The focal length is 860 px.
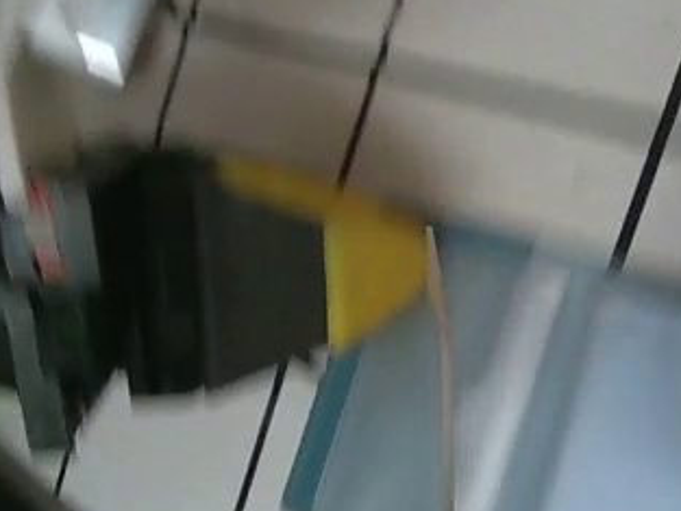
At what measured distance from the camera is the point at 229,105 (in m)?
0.32

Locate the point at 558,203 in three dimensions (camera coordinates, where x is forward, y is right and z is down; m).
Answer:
(0.231, 0.060, -0.014)

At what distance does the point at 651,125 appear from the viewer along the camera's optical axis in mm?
216

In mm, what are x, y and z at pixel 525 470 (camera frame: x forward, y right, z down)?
(225, 50, 58)

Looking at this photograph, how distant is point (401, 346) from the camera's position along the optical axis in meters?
0.26

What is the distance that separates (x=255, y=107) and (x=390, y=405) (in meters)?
0.12

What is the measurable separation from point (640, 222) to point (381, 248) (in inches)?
2.66

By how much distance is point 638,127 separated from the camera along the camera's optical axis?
21.8 cm

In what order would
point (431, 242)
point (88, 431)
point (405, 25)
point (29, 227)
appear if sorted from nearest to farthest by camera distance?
point (29, 227)
point (431, 242)
point (405, 25)
point (88, 431)

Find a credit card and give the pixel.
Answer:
(447, 401)

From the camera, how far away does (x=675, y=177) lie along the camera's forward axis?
21.0cm

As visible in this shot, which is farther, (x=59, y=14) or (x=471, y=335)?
(x=471, y=335)

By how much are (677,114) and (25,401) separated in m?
0.17

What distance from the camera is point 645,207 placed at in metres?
0.21

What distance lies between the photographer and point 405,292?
0.786ft

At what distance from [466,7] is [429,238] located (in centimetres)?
7.1

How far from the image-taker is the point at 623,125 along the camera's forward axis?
22.1 centimetres

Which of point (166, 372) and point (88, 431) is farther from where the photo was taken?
point (88, 431)
